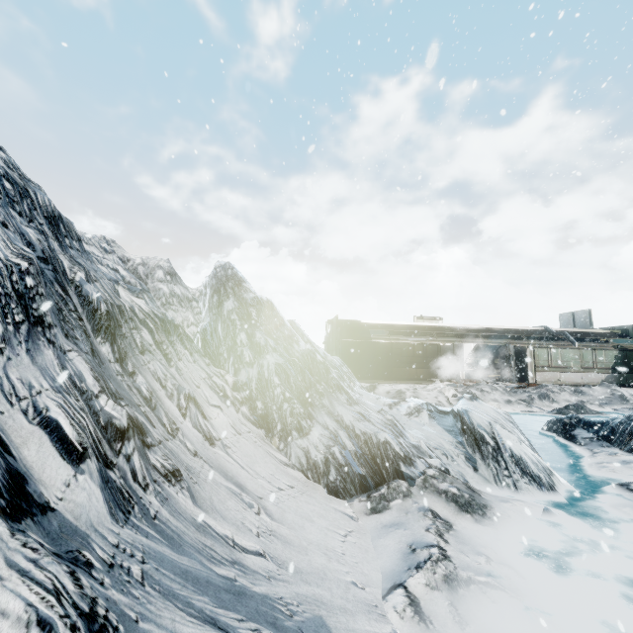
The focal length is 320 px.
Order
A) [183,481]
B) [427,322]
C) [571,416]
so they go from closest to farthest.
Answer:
[183,481] < [571,416] < [427,322]

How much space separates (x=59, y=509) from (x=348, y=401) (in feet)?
19.1

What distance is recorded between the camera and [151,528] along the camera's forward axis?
2346 mm

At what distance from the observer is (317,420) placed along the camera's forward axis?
6465mm

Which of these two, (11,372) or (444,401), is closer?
(11,372)

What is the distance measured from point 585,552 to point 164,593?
547 cm

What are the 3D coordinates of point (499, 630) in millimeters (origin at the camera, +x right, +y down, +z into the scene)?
(1748, 2992, 3016)

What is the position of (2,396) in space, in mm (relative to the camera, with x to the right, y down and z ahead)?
(-2004, 508, 2020)

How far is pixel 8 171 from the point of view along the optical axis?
3.96 meters

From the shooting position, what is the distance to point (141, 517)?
2344 mm

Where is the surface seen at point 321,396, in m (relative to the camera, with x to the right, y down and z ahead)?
(0.12, 1.76, 7.02)

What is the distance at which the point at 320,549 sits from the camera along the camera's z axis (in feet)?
12.0

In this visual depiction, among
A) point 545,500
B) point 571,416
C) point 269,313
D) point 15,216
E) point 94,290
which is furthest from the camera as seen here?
point 571,416

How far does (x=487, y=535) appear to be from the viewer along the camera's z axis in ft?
14.8

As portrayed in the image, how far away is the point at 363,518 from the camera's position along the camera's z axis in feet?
15.5

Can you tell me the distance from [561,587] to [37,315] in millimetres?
6126

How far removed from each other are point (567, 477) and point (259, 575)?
27.5 ft

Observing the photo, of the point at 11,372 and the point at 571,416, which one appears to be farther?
the point at 571,416

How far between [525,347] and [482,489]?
836 inches

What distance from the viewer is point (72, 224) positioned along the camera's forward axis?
5.41m

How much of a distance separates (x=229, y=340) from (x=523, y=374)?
2327 cm

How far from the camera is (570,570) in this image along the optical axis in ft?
13.1

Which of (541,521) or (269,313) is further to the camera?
(269,313)
